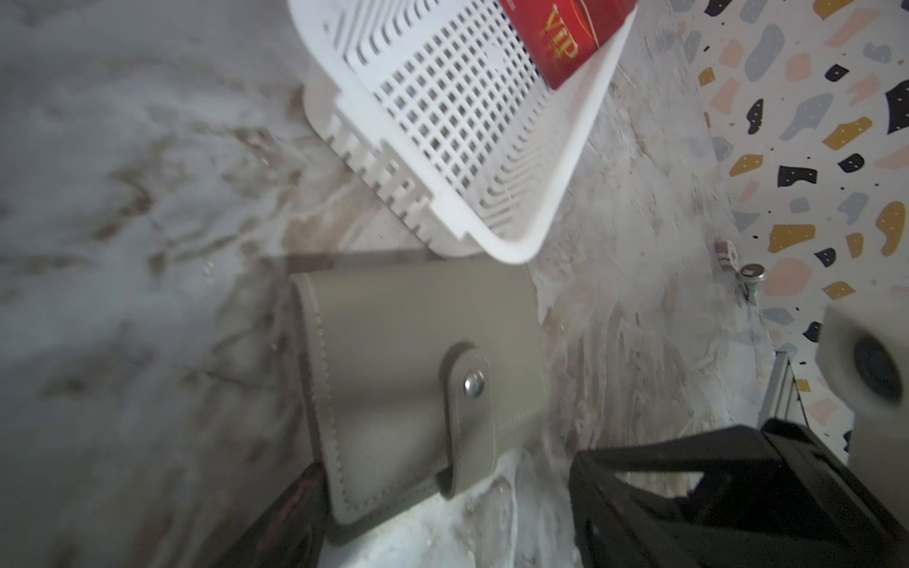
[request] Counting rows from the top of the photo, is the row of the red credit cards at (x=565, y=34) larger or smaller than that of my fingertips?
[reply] smaller
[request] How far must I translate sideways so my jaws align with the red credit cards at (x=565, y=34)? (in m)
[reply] right 0.074 m
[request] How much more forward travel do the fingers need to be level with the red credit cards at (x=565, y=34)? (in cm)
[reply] roughly 18.6 cm
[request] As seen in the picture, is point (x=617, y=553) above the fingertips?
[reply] no
